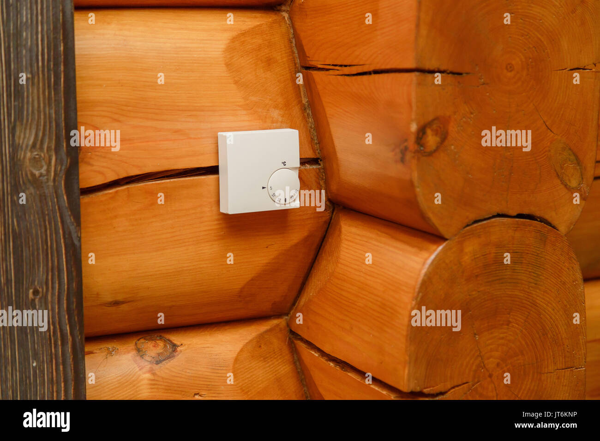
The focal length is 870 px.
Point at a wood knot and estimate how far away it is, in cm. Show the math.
Location: (566, 164)
Endpoints: (554, 141), (577, 188)
Span in pixels = sqrt((577 - 554)^2 + (188 - 141)^2) = 52 px
Actual span ≈ 4.6 cm
Depth = focal length * actual span / span in pixels = 870 * 4.6 / 52 = 77.0 cm
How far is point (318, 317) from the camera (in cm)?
81.0
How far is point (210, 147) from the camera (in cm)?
77.9
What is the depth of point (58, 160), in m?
0.701
